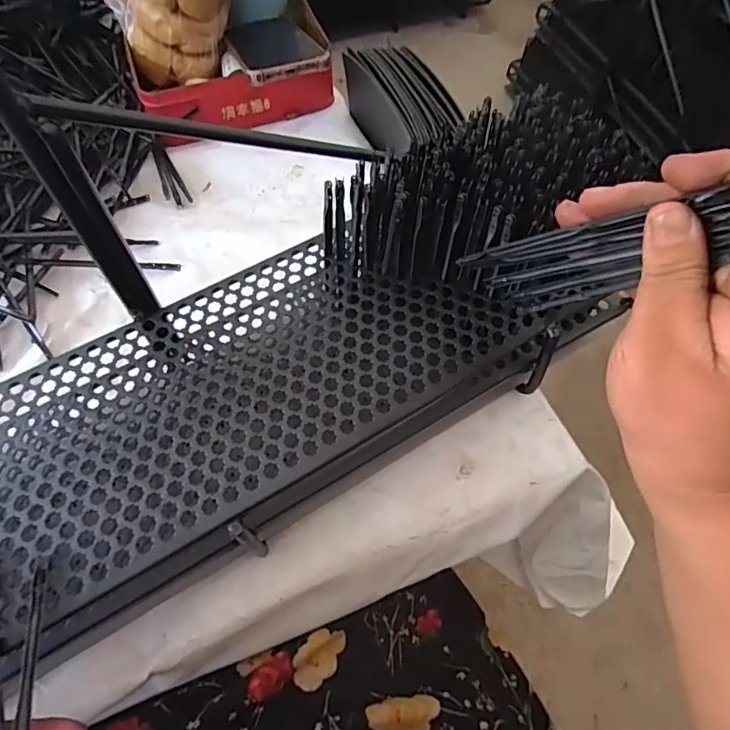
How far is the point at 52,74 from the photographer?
526mm

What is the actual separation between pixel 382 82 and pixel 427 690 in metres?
0.469

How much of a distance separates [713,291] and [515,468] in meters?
0.200

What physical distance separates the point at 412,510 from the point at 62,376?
0.772ft

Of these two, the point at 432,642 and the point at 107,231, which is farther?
the point at 432,642

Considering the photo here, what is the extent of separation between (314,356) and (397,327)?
0.054 metres

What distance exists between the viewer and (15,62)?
494mm

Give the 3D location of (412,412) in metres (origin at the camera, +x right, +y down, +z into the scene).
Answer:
(0.027, 0.026, 0.301)

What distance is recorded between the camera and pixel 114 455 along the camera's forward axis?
0.278m

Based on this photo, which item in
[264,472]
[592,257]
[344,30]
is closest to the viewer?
[592,257]

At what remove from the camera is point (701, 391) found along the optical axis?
0.629 feet

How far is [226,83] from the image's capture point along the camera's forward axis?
49.9 centimetres

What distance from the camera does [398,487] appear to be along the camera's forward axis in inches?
13.92

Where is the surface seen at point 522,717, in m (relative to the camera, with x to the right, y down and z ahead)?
(0.111, 0.249, 0.386)

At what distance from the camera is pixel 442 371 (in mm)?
307

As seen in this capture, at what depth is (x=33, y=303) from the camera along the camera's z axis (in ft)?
1.364

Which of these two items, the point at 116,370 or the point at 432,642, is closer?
the point at 116,370

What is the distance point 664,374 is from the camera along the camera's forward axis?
197mm

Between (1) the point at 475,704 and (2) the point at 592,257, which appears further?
(1) the point at 475,704

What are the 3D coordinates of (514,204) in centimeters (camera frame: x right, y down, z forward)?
(8.2, -8.9, 28.5)

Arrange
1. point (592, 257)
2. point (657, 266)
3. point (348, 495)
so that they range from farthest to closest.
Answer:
point (348, 495)
point (592, 257)
point (657, 266)

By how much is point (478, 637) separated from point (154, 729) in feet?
0.745

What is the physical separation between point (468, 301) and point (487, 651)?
10.54 inches
